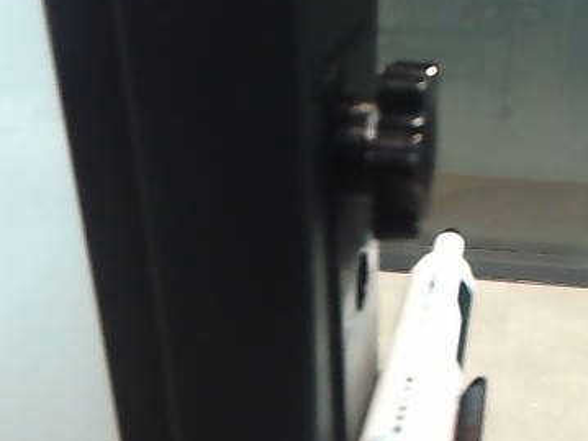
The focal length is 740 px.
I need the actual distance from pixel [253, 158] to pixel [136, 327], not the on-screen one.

3.3 cm

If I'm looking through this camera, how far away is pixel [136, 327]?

10.4 cm

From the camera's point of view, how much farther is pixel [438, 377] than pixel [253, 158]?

3.8 cm

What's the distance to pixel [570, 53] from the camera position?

140.5 cm

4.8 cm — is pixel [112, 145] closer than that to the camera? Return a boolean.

false

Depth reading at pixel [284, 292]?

9.2 cm

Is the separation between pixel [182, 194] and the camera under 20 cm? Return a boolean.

true

